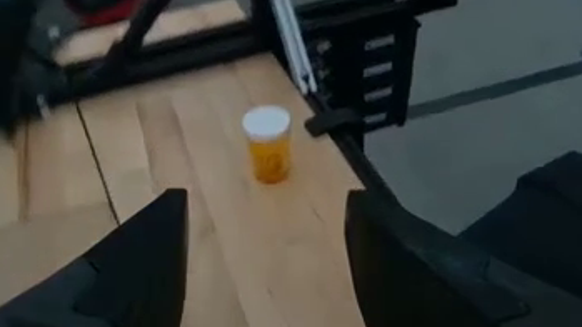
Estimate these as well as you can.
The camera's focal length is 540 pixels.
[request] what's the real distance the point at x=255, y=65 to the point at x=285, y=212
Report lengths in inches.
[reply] 10.4in.
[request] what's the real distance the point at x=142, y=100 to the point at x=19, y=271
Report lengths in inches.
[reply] 11.8in.
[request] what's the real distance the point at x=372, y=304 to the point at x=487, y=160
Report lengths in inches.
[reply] 71.3in.
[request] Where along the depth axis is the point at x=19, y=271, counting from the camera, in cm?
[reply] 42.8cm.
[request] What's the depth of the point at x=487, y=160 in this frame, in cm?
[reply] 180.5cm.
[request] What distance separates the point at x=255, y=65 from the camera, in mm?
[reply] 716mm.
